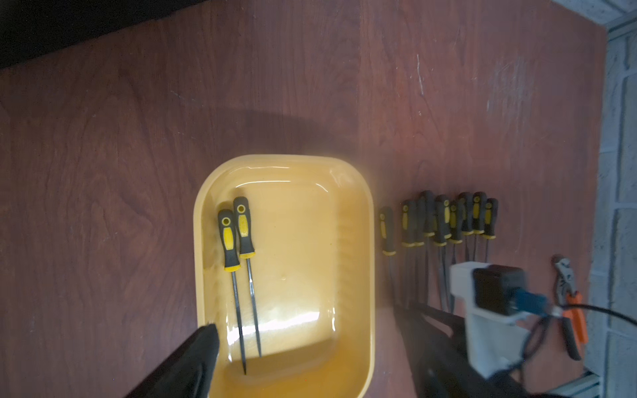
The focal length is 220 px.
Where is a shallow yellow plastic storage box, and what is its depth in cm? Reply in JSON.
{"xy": [308, 195], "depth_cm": 27.3}
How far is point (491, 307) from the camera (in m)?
0.187
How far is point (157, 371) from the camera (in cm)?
6.7
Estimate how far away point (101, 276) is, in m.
0.212
